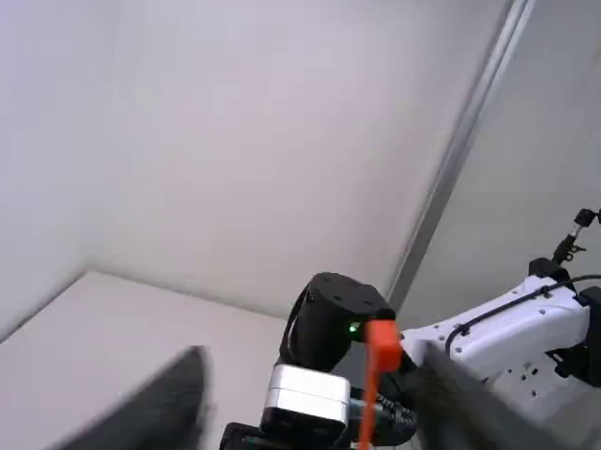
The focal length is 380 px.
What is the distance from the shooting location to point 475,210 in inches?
35.50

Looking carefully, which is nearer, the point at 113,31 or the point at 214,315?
the point at 113,31

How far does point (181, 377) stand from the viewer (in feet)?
0.243

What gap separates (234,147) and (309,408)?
759 millimetres

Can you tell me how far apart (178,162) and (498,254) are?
0.827 meters

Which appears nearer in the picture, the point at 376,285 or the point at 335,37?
the point at 335,37

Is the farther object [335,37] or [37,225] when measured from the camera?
[335,37]

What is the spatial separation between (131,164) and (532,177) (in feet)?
3.120

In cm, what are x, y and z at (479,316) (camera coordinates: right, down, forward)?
(18.0, 9.2, 37.0)

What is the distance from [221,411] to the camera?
0.680 meters

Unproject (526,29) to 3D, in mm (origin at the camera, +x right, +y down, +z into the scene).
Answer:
(475, -411, 769)

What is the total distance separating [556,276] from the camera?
1.317 feet

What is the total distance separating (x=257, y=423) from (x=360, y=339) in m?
0.496

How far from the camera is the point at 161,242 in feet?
3.140

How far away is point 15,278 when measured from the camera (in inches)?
27.57

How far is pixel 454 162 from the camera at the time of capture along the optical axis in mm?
842

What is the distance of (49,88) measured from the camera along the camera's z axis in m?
0.657

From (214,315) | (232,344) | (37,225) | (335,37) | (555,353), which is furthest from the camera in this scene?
(214,315)

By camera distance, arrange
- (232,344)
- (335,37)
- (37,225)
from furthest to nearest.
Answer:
(232,344), (335,37), (37,225)

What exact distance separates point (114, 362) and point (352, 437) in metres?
0.648

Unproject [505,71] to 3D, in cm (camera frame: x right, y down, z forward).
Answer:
(43.2, -32.4, 77.4)

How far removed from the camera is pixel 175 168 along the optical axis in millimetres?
894

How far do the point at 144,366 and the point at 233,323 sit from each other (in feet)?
0.829
